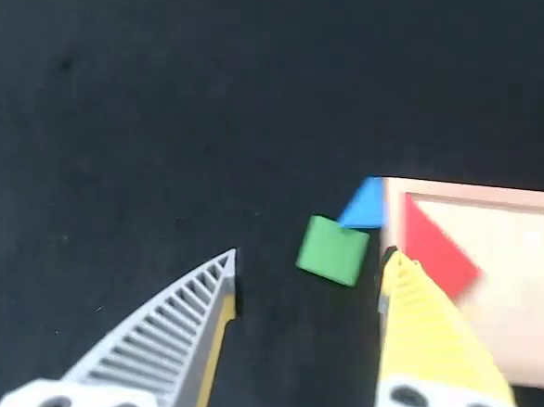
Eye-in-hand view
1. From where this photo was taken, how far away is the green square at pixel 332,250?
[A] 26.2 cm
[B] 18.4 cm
A
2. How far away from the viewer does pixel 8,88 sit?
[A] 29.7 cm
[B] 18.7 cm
A
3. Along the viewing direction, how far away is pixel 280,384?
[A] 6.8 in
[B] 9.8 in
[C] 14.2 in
B
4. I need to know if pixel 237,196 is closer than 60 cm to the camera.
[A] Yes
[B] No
A
